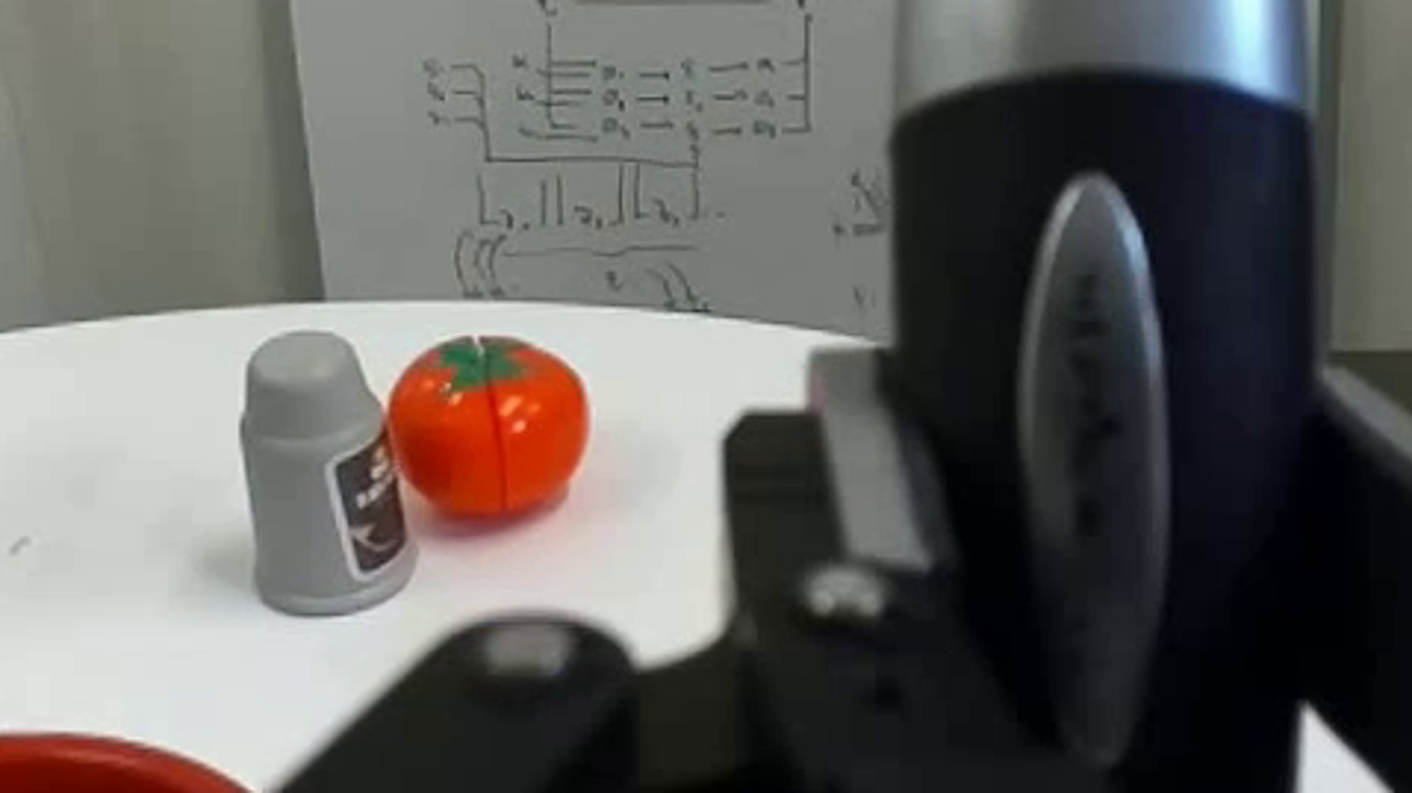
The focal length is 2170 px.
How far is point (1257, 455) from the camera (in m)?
0.150
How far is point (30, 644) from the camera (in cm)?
60.0
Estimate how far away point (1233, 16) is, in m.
0.149
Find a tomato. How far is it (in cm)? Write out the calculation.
Position in the image: (484, 408)
Endpoints: (487, 337), (487, 517)
Size in the image = 517 - 337 = 180 px
True size: about 5.3 cm
Depth = focal length * true size / size in the image = 2170 * 5.3 / 180 = 63.9 cm
